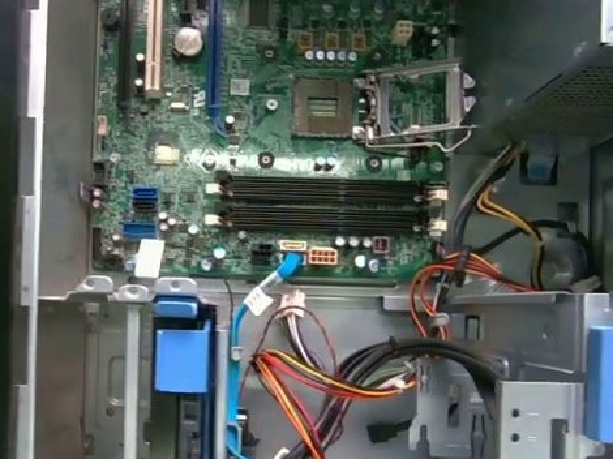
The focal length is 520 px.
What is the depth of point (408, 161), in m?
0.360
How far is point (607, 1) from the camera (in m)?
0.215
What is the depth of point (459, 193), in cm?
36.9
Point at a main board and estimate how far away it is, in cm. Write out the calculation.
Pixel: (264, 111)
Edge pixels: (96, 124), (436, 132)
Apparent size = sqrt((436 - 96)^2 + (132 - 124)^2) = 340 px
Physical size: about 23.4 cm
Depth = focal length * physical size / apparent size = 520 * 23.4 / 340 = 35.8 cm
